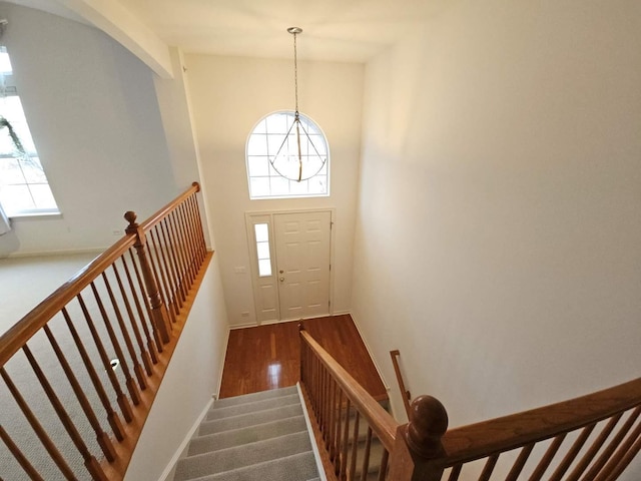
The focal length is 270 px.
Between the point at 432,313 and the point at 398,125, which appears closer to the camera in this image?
the point at 432,313

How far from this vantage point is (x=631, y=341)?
39.9 inches

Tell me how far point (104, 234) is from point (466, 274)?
4669 mm

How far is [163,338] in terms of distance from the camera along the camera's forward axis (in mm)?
2000

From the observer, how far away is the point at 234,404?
3.10 m

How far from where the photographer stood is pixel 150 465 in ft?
5.15

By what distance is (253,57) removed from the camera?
3273 millimetres

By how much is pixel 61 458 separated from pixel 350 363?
11.2ft

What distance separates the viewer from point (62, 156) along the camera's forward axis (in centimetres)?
350

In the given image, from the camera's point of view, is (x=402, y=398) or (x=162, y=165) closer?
(x=402, y=398)

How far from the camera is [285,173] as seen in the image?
10.2 ft

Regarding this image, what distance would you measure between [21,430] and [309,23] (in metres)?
3.56

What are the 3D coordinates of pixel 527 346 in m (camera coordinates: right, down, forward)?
(1.14, 0.58, 1.46)

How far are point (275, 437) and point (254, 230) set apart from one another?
8.77ft

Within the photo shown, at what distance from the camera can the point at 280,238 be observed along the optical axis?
4230 millimetres

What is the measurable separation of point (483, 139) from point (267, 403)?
3.12 m

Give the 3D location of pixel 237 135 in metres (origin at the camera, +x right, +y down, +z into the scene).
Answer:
(-1.10, -1.40, 3.54)

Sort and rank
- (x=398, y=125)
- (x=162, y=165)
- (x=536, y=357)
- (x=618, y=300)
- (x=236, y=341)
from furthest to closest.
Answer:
1. (x=236, y=341)
2. (x=162, y=165)
3. (x=398, y=125)
4. (x=536, y=357)
5. (x=618, y=300)

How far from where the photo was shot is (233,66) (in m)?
3.26

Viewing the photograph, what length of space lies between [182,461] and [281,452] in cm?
73

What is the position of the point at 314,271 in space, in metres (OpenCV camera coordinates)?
(-0.10, 0.53, 4.59)

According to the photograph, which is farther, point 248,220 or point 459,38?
point 248,220

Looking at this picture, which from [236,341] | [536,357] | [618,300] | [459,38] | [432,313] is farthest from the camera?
[236,341]
